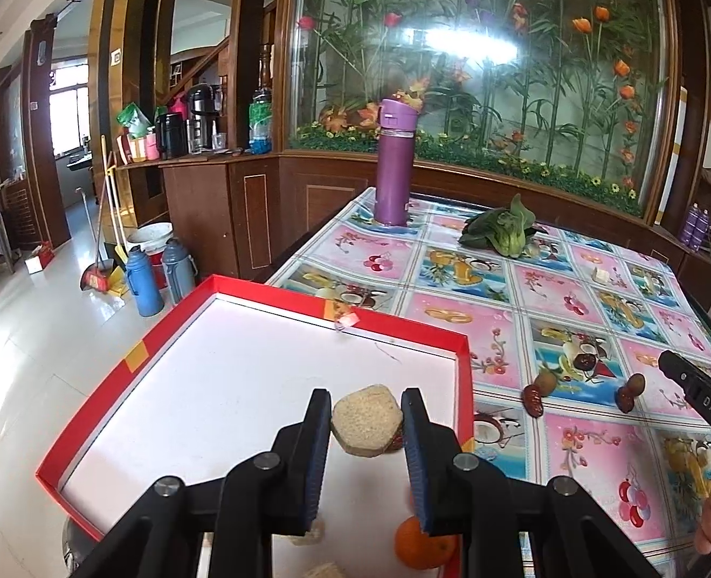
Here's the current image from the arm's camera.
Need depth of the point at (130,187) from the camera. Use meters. Around 1.590 meters
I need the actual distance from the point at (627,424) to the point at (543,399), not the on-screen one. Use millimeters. Around 104 millimeters
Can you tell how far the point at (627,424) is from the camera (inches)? Around 8.7 inches
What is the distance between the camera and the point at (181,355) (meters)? Around 0.261 meters
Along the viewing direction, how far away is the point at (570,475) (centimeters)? Around 18.7 centimeters
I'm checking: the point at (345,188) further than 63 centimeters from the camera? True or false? True
